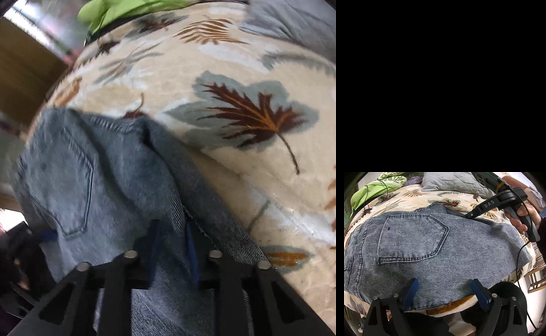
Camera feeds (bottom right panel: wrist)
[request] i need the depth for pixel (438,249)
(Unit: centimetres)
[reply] The camera is 13 cm from pixel (438,249).
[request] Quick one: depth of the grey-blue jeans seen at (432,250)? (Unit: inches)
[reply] Close to 5 in.
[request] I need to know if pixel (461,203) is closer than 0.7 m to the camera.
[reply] Yes
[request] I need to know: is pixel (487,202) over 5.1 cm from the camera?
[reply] Yes
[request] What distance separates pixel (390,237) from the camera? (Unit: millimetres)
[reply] Roughly 104 mm from the viewpoint.
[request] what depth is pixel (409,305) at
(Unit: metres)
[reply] Around 0.07 m.
